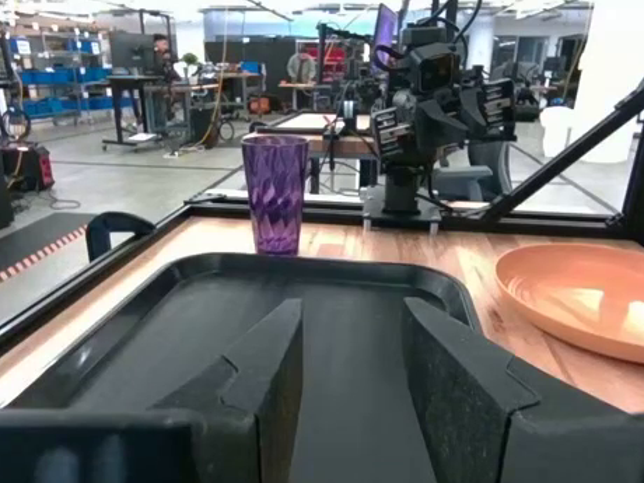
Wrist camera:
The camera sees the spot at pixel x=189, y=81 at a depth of 5.423 m.
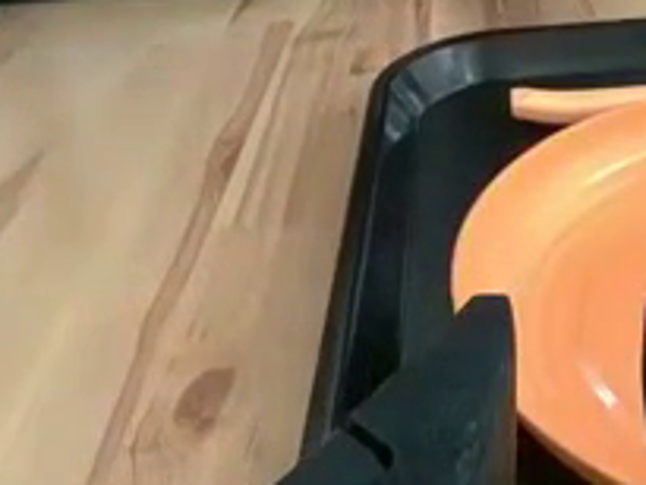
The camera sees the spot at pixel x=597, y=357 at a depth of 0.335 m.
